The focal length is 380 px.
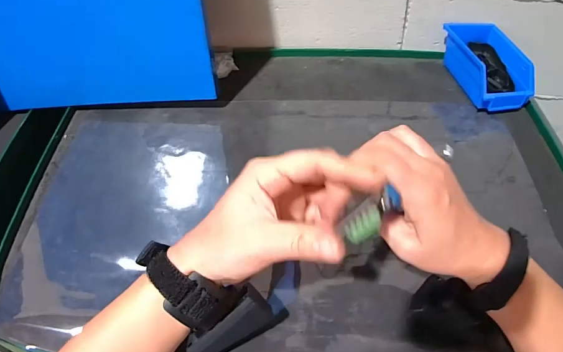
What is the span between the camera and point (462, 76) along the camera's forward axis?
0.512 metres

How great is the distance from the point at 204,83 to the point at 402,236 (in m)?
0.317

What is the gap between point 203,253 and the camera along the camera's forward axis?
0.233 meters

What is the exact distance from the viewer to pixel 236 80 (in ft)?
1.760

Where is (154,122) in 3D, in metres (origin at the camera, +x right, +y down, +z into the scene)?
(-0.166, -0.070, 0.480)

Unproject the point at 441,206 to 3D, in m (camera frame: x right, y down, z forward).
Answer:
(0.105, 0.021, 0.236)

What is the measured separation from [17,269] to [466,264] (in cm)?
42.1

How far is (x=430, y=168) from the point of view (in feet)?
0.807

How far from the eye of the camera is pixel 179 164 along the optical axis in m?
0.428

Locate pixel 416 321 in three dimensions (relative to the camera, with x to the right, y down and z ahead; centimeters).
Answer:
(11.6, 12.2, 29.3)

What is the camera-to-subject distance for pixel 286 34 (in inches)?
22.12

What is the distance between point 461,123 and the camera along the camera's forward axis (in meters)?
0.477

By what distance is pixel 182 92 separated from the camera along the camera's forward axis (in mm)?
472

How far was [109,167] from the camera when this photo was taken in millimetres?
424
